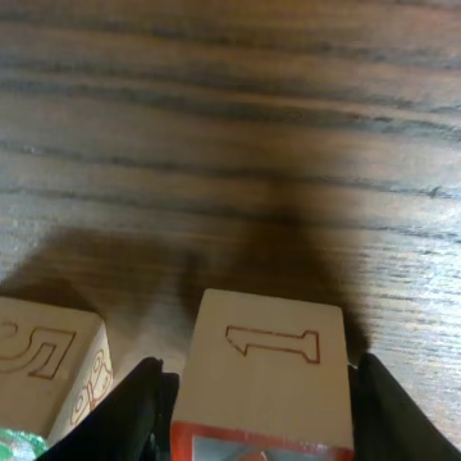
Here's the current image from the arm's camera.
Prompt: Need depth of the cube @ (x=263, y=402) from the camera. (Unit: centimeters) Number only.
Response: 6.9

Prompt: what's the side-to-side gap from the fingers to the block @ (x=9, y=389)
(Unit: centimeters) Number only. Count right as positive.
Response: -4.4

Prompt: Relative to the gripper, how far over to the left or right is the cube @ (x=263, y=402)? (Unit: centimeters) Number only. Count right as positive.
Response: 0.6

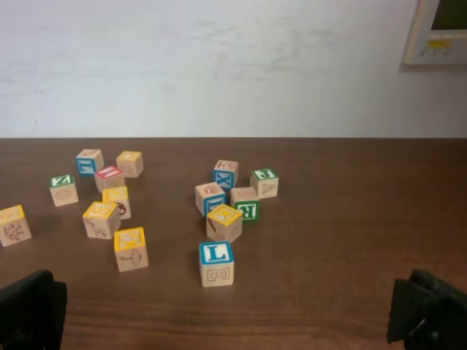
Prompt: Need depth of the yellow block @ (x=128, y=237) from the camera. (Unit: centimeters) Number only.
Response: 32.8

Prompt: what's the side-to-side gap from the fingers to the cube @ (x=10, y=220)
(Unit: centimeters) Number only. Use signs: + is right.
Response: -23.1

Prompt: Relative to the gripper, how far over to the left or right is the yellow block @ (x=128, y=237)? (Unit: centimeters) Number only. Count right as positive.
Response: -8.7

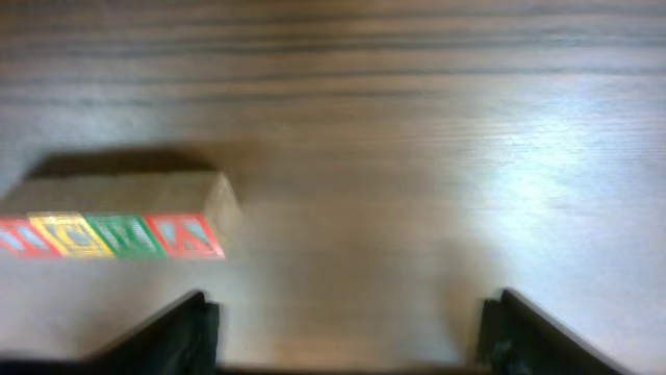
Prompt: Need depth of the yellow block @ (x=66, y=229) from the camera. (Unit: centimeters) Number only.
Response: 16.2

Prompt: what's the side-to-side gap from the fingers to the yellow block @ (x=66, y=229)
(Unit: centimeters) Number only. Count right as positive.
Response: -12.9

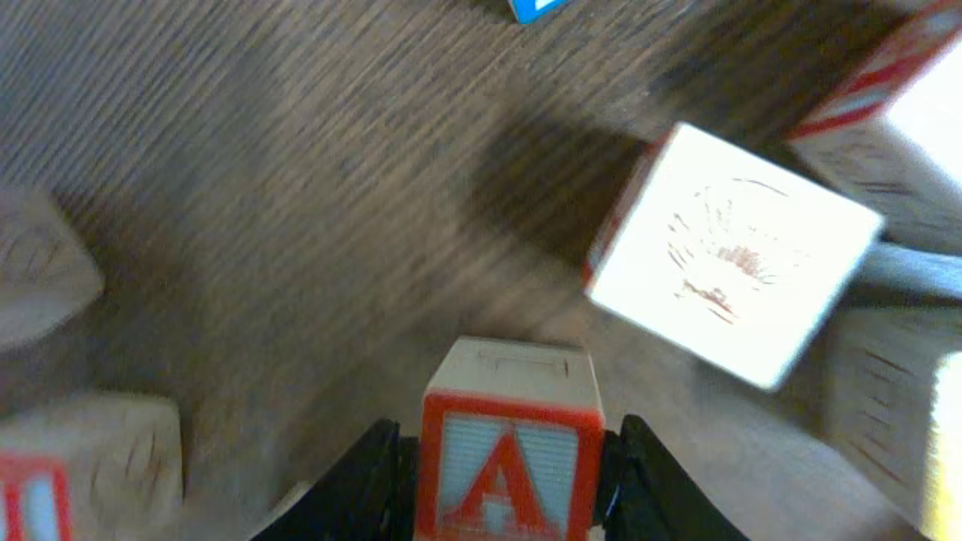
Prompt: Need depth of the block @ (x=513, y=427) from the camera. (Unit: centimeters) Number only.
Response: 6.4

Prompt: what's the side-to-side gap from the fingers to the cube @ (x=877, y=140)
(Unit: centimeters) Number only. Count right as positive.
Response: 5.8

